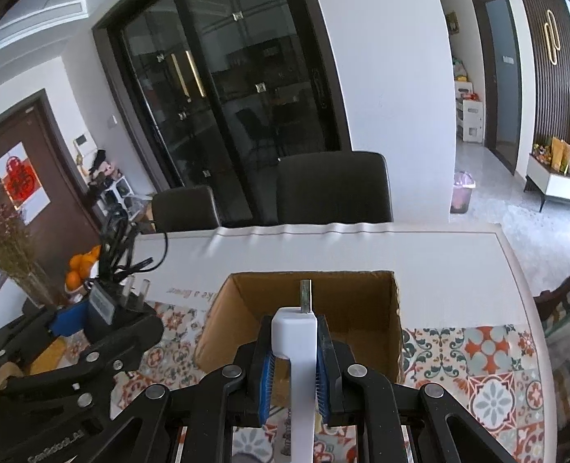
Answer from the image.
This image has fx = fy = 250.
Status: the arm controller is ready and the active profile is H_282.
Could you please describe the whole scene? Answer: A black robotic gripper reaches over a white table with an open cardboard box and patterned mats on it. Dark chairs stand at the far side, in front of dark glass doors. A doorway on the right leads to another area with a tiled floor.
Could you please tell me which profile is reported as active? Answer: The active profile is H_282.
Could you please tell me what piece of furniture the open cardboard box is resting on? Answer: A white table.
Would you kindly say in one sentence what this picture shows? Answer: It shows an indoor room seen from above a black gripper, with an open brown box on a table and dark chairs behind it.
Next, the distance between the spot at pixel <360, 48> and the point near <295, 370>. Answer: 1.347 m
